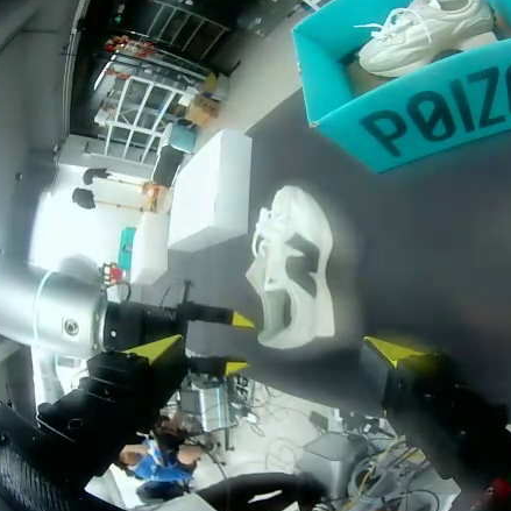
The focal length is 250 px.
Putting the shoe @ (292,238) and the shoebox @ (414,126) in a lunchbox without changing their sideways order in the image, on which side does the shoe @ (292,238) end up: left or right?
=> left
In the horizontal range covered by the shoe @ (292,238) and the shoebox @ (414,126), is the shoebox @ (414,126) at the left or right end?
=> right
